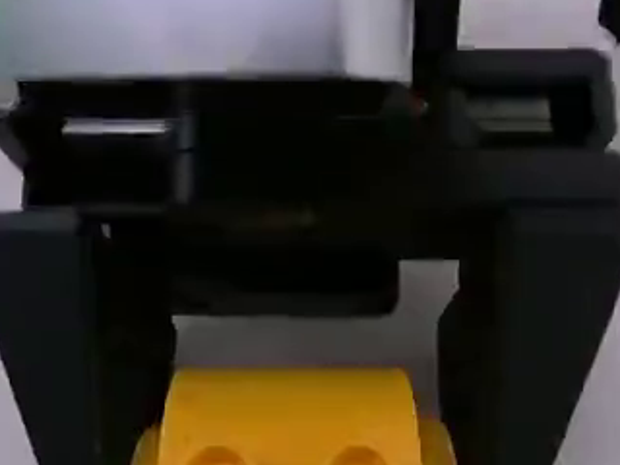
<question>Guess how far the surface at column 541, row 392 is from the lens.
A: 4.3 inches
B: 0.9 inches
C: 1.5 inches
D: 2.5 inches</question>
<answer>A</answer>
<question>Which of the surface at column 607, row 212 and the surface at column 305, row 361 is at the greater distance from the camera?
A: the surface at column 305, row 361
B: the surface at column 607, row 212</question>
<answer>A</answer>
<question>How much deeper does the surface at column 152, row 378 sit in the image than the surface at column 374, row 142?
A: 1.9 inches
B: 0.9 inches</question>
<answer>B</answer>
